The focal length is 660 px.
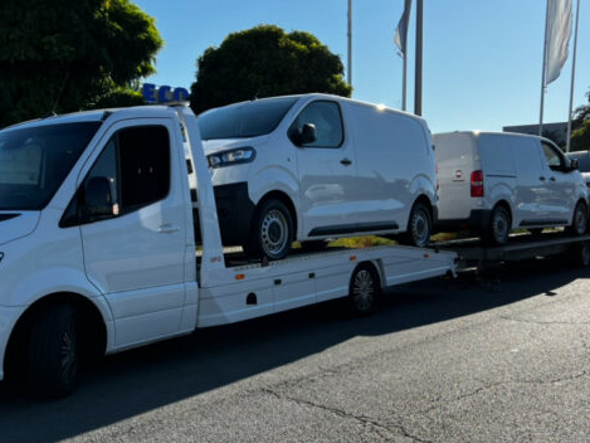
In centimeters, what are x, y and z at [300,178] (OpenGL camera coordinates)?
(5, 47, -718)

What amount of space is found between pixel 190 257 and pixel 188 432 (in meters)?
1.90

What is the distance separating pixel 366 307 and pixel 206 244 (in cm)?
300

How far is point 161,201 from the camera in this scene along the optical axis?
5.64 metres

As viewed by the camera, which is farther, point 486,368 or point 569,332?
point 569,332

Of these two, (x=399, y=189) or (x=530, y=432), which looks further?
(x=399, y=189)

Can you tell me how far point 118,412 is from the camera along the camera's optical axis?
4.69 metres

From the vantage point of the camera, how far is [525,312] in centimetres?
860

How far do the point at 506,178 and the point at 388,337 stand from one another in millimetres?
5318

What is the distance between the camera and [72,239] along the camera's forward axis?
16.0 ft

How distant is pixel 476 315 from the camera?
8.51m

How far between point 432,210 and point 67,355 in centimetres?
628

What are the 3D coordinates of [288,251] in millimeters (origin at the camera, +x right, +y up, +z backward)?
(-73, -327, -7357)

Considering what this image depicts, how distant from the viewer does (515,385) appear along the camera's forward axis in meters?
5.34

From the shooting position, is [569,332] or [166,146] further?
[569,332]

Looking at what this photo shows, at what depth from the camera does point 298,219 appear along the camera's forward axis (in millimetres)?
7240

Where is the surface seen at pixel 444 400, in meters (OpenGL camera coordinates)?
(1.09, -1.32, -4.94)

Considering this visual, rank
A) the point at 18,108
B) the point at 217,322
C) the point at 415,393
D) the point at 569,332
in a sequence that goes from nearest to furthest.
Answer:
the point at 415,393, the point at 217,322, the point at 569,332, the point at 18,108

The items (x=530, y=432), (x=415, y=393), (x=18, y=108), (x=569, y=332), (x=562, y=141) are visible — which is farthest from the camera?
(x=562, y=141)

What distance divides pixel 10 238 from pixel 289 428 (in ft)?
7.59

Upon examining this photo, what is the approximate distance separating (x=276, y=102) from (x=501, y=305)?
4.30 meters

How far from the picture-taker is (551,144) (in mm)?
12954

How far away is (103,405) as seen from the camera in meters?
4.83
